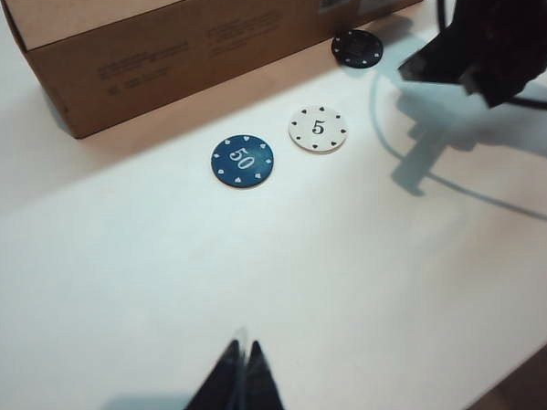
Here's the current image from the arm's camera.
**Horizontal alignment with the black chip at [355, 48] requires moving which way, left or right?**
right

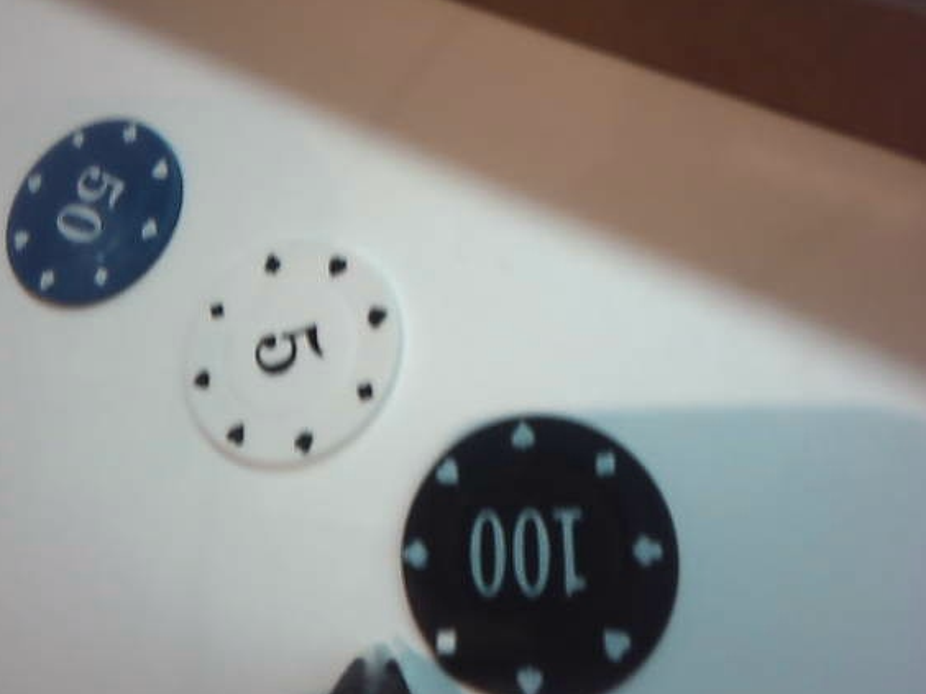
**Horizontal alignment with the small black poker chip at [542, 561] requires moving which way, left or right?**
right

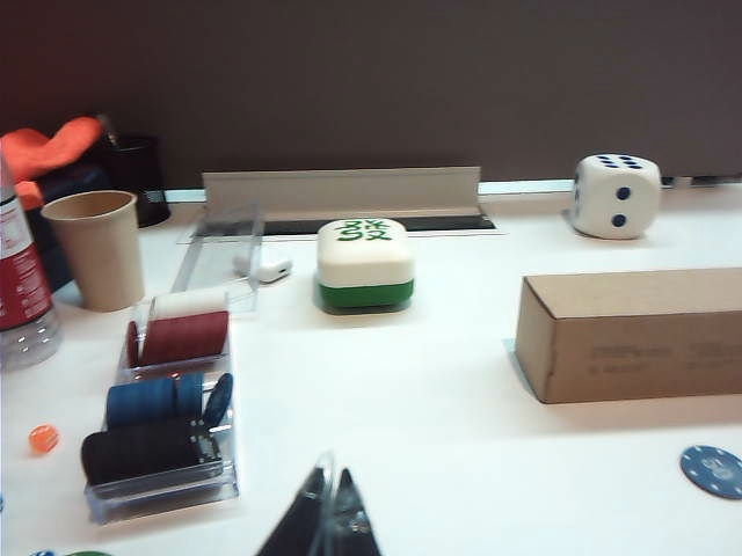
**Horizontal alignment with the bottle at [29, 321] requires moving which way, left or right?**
left

